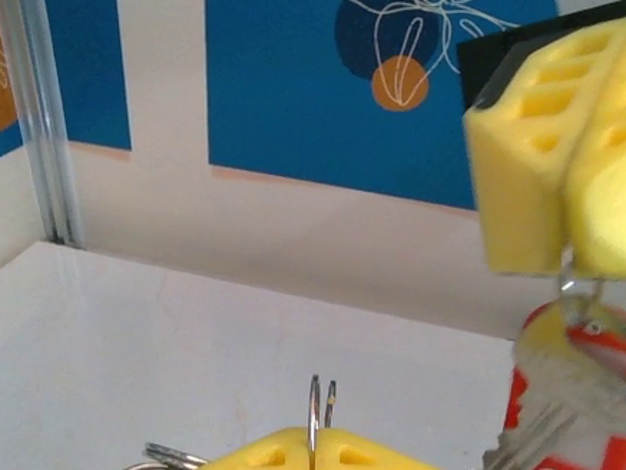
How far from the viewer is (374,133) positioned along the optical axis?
65.3cm

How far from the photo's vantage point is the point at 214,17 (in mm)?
639

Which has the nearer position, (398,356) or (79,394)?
(79,394)

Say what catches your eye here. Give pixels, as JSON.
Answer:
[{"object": "red key", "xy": [580, 407]}]

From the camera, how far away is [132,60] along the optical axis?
27.19 inches

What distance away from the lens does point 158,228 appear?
2.629 feet

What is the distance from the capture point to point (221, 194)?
747 mm

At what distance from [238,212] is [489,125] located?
26.04 inches

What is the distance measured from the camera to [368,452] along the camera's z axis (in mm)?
80

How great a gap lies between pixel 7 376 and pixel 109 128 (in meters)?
0.34

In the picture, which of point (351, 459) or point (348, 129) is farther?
point (348, 129)

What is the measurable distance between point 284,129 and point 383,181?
0.439 feet

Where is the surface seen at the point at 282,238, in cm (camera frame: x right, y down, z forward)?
(-4.0, 0.5, 75.3)

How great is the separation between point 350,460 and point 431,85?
579 millimetres

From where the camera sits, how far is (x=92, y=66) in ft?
2.32

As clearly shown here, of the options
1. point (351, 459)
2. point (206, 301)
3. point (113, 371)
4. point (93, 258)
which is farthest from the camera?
point (93, 258)

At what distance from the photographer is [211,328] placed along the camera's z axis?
643mm

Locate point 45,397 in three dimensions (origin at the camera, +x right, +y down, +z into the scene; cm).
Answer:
(-26.1, 15.8, 53.8)
